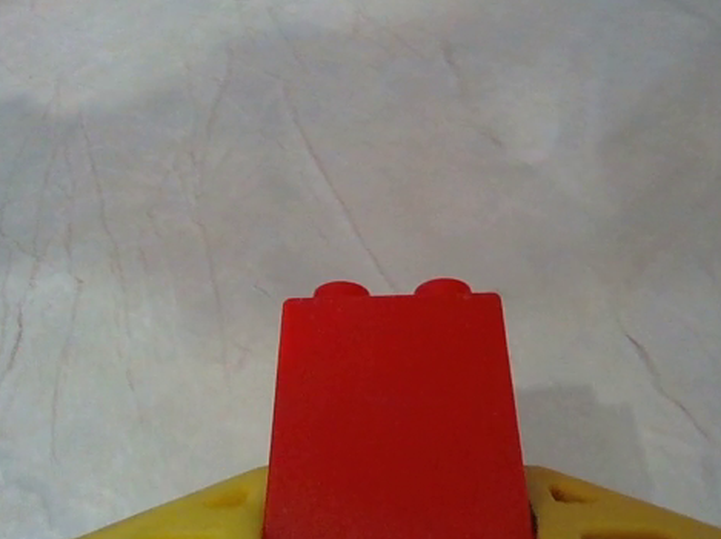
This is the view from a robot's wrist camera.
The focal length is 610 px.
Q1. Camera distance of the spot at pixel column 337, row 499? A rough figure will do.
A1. I'd say 8 centimetres.

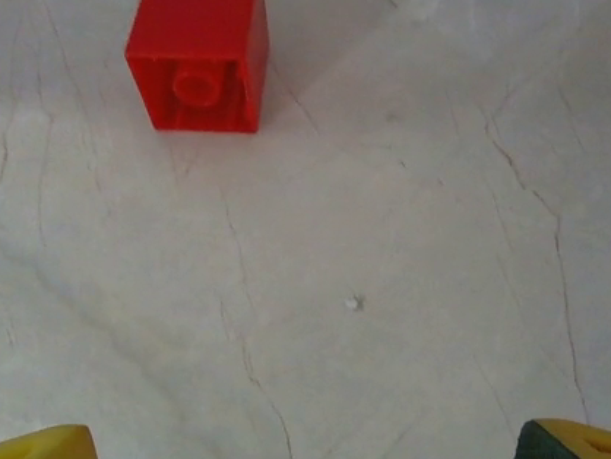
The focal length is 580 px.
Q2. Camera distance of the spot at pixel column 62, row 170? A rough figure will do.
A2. I'd say 17 centimetres.

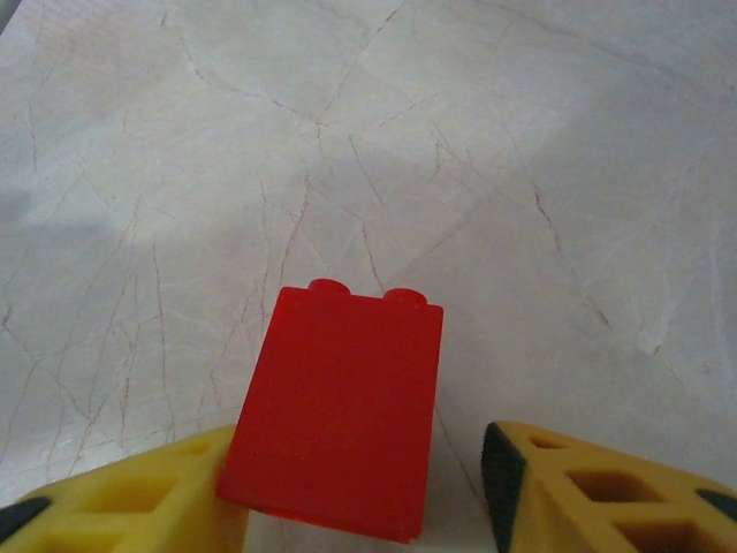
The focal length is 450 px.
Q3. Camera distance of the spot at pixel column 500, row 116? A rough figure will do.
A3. I'd say 16 centimetres.

